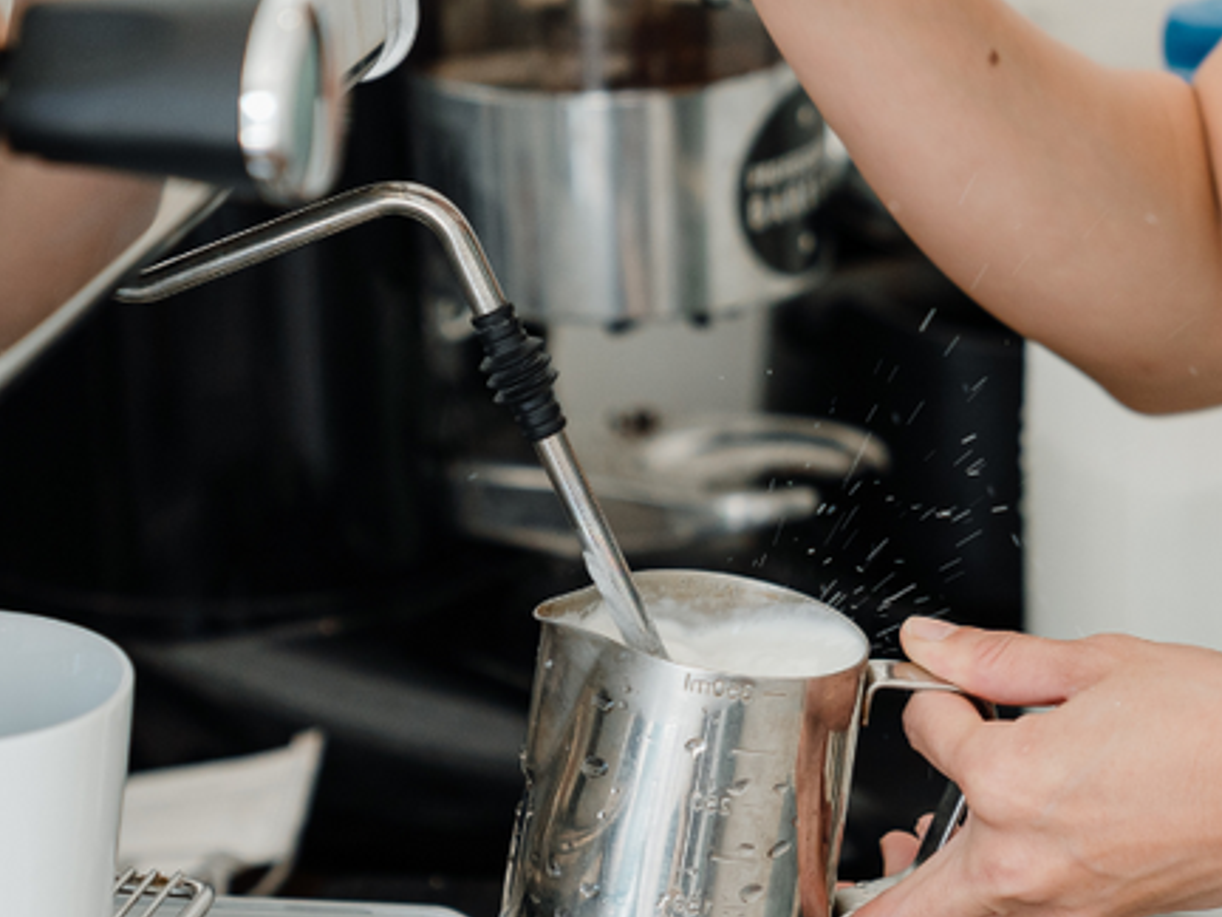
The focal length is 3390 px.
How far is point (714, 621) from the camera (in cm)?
89.4
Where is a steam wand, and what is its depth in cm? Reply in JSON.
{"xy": [493, 338], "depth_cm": 82.1}
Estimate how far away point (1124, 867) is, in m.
0.89
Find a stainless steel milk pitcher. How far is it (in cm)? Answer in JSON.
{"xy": [683, 822], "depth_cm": 84.1}
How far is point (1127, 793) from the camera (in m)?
0.88
